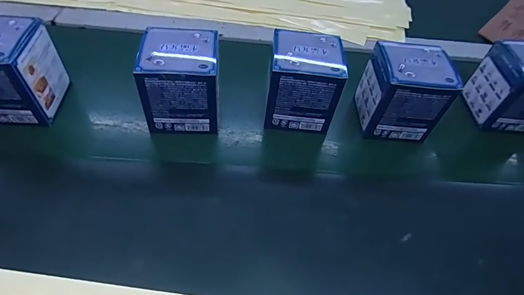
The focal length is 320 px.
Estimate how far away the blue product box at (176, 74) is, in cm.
37.9
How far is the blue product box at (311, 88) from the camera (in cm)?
39.5
